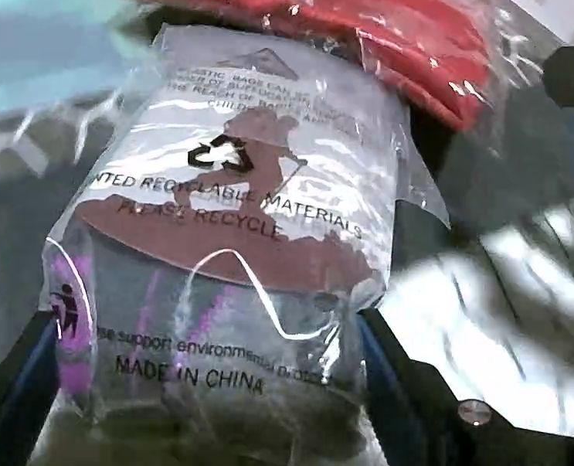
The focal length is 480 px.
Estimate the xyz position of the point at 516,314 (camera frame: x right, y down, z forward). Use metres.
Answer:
(0.102, 0.037, 0.191)

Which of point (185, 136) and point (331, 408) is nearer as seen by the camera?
point (331, 408)

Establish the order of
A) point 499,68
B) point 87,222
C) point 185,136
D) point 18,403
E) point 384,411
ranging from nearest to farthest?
point 18,403, point 384,411, point 87,222, point 185,136, point 499,68

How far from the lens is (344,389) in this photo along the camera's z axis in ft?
0.39

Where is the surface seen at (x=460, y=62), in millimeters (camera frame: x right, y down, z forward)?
(86, -80, 211)

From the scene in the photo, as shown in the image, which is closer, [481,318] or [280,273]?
[280,273]

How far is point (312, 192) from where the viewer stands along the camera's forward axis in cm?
14.1

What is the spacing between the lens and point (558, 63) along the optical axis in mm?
119

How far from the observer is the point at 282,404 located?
0.12 metres

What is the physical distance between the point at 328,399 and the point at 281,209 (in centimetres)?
5.3

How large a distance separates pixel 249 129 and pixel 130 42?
0.14 m

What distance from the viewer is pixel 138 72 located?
22.8 cm

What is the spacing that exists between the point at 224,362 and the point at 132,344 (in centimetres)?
2.3

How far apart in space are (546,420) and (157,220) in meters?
0.17

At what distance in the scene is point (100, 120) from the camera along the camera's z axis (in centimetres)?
20.7

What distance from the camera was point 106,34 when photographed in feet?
0.79

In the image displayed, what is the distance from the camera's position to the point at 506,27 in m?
0.33

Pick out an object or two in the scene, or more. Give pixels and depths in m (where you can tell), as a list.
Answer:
- bagged red garment (320, 8)
- bagged teal garment (2, 25): 0.230 m
